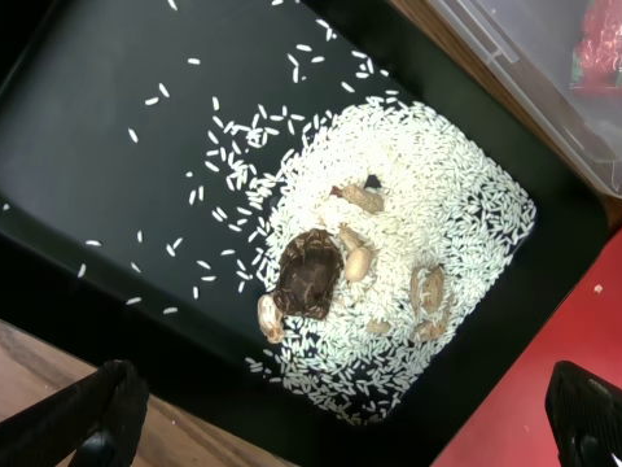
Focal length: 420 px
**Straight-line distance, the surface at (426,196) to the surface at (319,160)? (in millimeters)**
It's about 58 mm.

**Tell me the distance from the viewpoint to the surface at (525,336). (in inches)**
7.7 in, roughly.

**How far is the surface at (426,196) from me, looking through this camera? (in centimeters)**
The surface at (426,196) sits about 21.1 cm away.

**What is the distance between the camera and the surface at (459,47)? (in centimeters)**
About 20.0 cm.

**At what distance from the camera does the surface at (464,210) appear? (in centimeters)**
About 21.7 cm from the camera.

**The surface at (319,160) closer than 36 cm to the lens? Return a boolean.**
True

